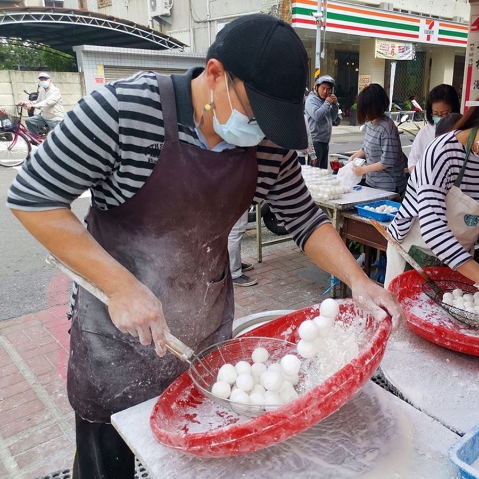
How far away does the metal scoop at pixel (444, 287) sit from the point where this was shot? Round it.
169 cm
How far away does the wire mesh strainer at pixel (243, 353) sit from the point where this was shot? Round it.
129 cm
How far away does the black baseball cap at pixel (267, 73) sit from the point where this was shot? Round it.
115 cm
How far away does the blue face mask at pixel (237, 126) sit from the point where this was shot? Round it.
123 cm
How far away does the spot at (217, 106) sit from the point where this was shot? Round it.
121 cm
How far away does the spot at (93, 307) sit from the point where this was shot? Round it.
128 cm
